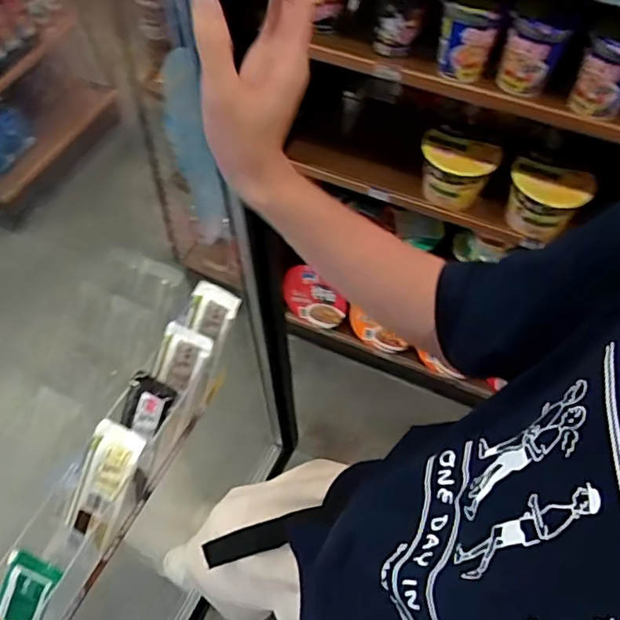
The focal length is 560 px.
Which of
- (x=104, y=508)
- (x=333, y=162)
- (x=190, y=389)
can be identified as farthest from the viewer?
(x=333, y=162)

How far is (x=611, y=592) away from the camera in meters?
0.225

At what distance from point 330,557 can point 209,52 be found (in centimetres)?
36.9

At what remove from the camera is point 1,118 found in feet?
5.751

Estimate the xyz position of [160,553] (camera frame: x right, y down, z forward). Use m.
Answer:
(-0.347, 0.565, 1.287)

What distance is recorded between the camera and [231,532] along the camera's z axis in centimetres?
69.0

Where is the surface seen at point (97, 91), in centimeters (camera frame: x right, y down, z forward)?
(-78.1, -80.5, 204.3)

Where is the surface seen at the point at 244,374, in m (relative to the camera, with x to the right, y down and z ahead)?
(-0.179, 0.177, 1.517)

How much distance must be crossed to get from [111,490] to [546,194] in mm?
826

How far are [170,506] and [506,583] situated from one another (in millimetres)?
1160

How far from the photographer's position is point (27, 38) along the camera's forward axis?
68.02 inches

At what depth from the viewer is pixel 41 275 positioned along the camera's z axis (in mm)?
1875

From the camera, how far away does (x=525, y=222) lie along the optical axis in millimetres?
1007

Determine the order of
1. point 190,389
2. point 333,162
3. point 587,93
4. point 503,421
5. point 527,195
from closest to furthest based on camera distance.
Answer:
point 503,421, point 190,389, point 587,93, point 527,195, point 333,162

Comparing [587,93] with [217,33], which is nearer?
[217,33]

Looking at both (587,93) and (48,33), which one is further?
(48,33)

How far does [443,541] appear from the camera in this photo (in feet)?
1.151

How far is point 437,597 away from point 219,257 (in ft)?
4.581

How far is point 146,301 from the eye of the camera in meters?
0.534

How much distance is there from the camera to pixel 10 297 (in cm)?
184.3

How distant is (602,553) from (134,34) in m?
1.165

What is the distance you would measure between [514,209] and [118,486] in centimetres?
82.4

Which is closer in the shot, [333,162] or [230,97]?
[230,97]
